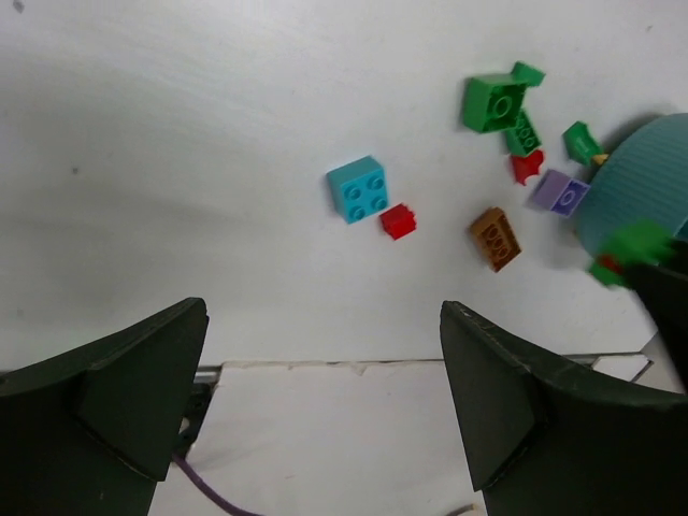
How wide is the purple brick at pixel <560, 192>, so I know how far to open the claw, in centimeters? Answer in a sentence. To fit around the purple brick at pixel <560, 192>, the fingers should spread 2.9 cm.
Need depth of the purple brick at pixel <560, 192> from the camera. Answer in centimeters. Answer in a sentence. The depth of the purple brick at pixel <560, 192> is 34.5 cm.
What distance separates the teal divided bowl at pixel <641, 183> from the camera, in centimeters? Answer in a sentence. In camera coordinates, the teal divided bowl at pixel <641, 183> has a depth of 32.9 cm.
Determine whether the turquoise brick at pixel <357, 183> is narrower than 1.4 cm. no
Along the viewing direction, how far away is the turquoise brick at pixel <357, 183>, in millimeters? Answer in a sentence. The z-distance from the camera to the turquoise brick at pixel <357, 183> is 261 mm.
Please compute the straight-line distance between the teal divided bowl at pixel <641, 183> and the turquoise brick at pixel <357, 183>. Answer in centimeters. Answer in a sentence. Between the teal divided bowl at pixel <641, 183> and the turquoise brick at pixel <357, 183>, the distance is 23.7 cm.
